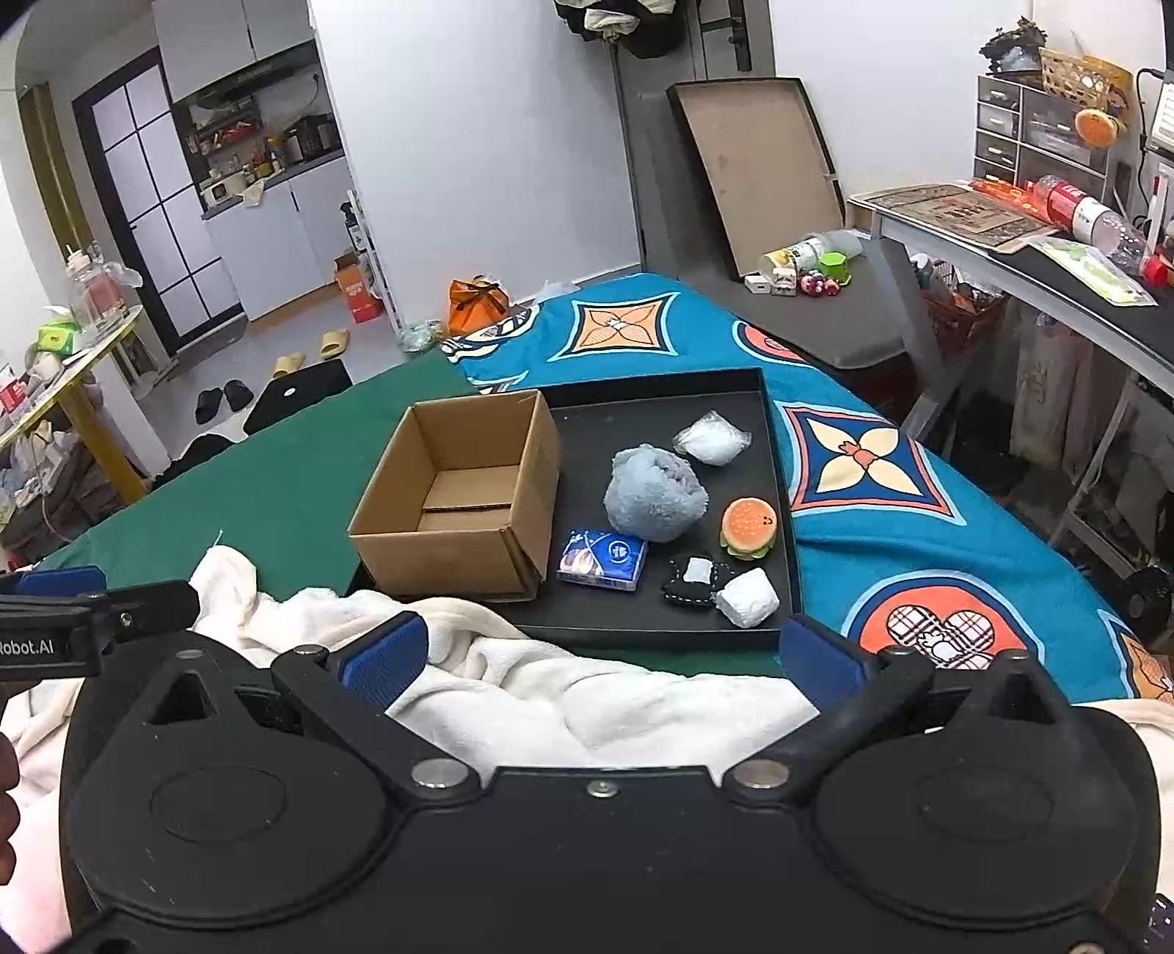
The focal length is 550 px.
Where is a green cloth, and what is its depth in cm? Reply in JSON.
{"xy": [279, 498], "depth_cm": 66.9}
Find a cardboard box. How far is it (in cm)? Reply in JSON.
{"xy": [454, 514], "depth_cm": 56.3}
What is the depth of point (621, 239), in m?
1.893
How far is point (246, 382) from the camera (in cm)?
204.6
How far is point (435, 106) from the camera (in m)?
1.341
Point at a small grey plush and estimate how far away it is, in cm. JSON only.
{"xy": [654, 498], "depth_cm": 45.7}
